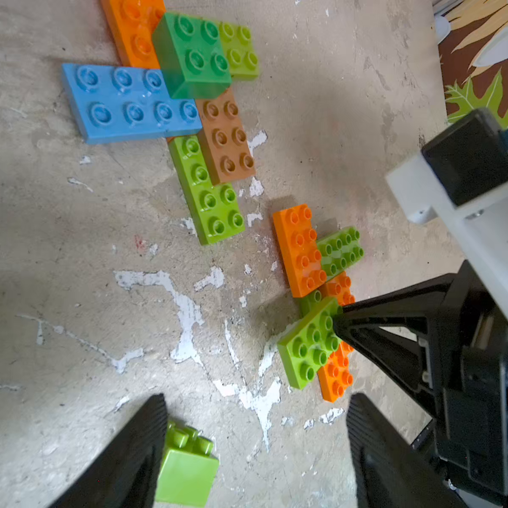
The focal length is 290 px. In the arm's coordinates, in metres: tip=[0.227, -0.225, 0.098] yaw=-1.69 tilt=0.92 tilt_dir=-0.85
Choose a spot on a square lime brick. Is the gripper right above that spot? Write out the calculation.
Square lime brick: pixel (212, 202)
Where the gripper would land: (158, 366)
Gap right in the picture ≈ 0.023 m
Gap up in the picture ≈ 0.091 m
Picture right, in the arm's axes = (cos(yaw), sin(yaw)) = (cos(-1.69), sin(-1.69)) = (-0.119, -0.993)
Picture up, in the arm's axes = (-sin(yaw), cos(yaw)) = (0.993, -0.119)
Move = gap right × picture right + gap up × picture up = 0.023 × (-0.119, -0.993) + 0.091 × (0.993, -0.119) = (0.088, -0.034) m
New position = tip + move = (0.227, -0.225) + (0.088, -0.034) = (0.315, -0.259) m
Distance to move = √(0.088² + (-0.034)²) = 0.094 m
Lined up (within 0.02 m)? 0.094 ≥ 0.02, so no
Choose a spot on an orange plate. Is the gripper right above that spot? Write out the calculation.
Orange plate: pixel (296, 235)
Where the gripper would land: (158, 366)
Gap right in the picture ≈ 0.089 m
Gap up in the picture ≈ 0.079 m
Picture right, in the arm's axes = (cos(yaw), sin(yaw)) = (cos(-1.69), sin(-1.69)) = (-0.119, -0.993)
Picture up, in the arm's axes = (-sin(yaw), cos(yaw)) = (0.993, -0.119)
Move = gap right × picture right + gap up × picture up = 0.089 × (-0.119, -0.993) + 0.079 × (0.993, -0.119) = (0.068, -0.098) m
New position = tip + move = (0.227, -0.225) + (0.068, -0.098) = (0.295, -0.323) m
Distance to move = √(0.068² + (-0.098)²) = 0.119 m
Lined up (within 0.02 m)? 0.119 ≥ 0.02, so no
